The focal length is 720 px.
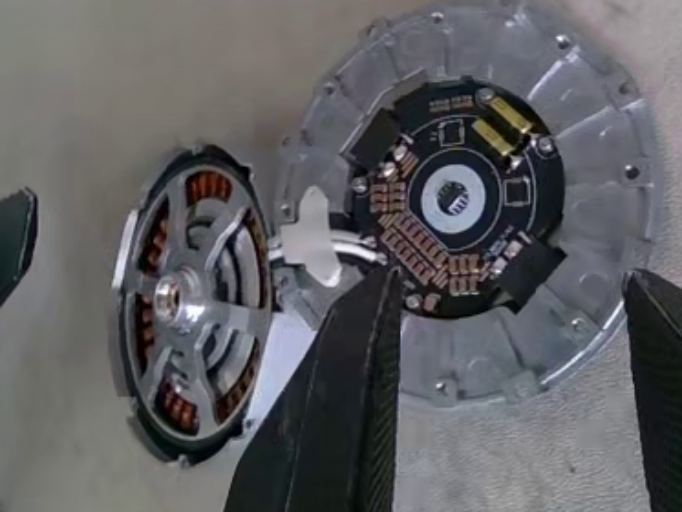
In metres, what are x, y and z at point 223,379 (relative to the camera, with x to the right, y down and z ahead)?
(-0.031, 0.033, 0.206)

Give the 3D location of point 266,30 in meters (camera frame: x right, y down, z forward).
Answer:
(-0.027, -0.081, 0.255)

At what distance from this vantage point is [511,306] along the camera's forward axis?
159 millimetres

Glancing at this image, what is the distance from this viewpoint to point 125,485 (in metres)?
0.305

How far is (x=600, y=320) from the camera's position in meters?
0.149

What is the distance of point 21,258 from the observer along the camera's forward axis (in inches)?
10.05

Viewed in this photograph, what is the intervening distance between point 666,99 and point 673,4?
0.022 meters

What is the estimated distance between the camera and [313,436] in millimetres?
72

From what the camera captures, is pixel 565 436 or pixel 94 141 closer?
pixel 565 436

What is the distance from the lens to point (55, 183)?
36.6cm

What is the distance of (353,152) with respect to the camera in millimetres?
181

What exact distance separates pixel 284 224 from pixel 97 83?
197mm

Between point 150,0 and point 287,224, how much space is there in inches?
7.09

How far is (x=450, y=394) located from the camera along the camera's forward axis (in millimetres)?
168

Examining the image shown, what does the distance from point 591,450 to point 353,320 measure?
0.099 meters

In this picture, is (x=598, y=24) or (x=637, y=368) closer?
(x=637, y=368)

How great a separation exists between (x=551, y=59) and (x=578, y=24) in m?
0.021

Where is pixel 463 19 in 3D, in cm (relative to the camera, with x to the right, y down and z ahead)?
(2.9, -5.7, 16.6)

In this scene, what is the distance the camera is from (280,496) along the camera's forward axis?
6.7cm

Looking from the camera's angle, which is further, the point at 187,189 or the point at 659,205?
the point at 187,189

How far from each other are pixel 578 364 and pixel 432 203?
4.9 centimetres

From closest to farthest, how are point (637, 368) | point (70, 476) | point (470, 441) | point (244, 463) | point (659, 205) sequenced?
point (244, 463) → point (637, 368) → point (659, 205) → point (470, 441) → point (70, 476)

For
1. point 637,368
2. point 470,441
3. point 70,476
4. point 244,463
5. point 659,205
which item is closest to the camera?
point 244,463
